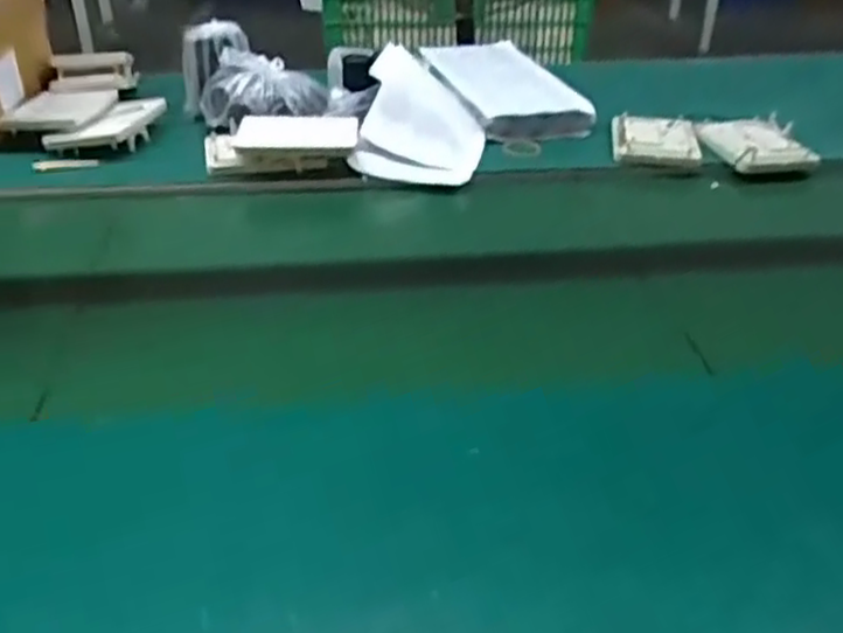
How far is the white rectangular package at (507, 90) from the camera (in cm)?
115.1
